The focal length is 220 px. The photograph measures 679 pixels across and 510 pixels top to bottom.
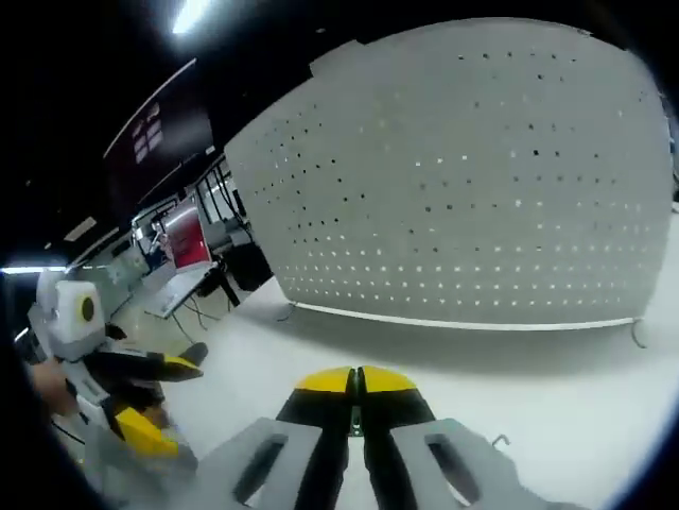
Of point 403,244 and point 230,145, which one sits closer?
point 403,244

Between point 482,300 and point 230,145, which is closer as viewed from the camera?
point 482,300

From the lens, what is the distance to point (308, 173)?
290 millimetres

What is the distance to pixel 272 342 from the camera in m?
0.396

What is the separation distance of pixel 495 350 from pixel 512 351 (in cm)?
2.5

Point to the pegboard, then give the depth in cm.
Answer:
[467,181], 19.7 cm

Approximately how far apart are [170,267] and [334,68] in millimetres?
4575

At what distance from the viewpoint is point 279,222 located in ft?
1.223

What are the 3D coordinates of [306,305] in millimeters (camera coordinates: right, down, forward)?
(-104, 99, 486)

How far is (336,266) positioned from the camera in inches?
14.04

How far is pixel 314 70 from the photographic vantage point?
7.223 ft

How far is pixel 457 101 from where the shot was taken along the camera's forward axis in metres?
0.158

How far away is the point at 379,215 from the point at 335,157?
0.297ft

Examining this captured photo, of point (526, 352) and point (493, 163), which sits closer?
point (493, 163)

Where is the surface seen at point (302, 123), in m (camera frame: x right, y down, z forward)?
(-0.066, -0.180, 0.250)

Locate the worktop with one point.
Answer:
[552, 393]

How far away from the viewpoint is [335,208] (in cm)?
29.9

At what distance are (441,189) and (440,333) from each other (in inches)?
8.02

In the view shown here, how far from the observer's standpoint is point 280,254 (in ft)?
1.376
